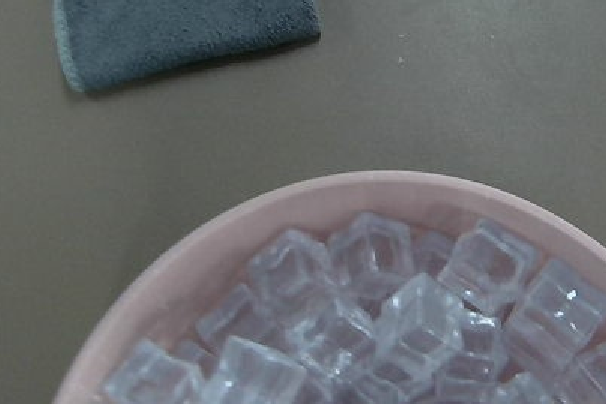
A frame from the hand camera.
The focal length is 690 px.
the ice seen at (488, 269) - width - 2.5 centimeters
